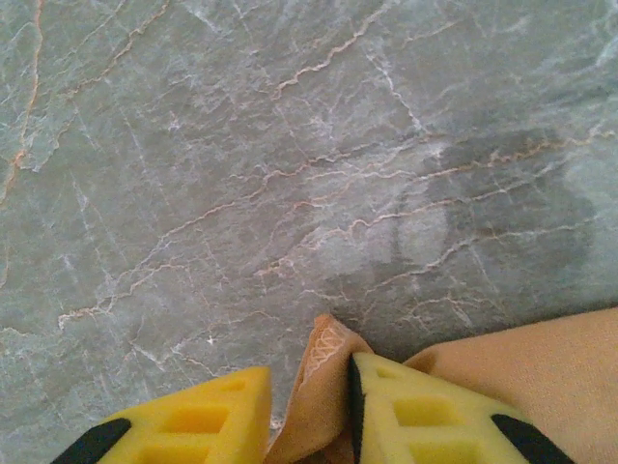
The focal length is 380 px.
d_depth(the fabric at [327, 351], pixel [458, 406]): 2 centimeters.
pixel [499, 245] or pixel [74, 200] in front: Pixel [499, 245].
Euclidean pixel [499, 245]–the fabric at [327, 351]: 4 centimeters.
nearer to lens (pixel [144, 110] / pixel [532, 386]): Pixel [532, 386].
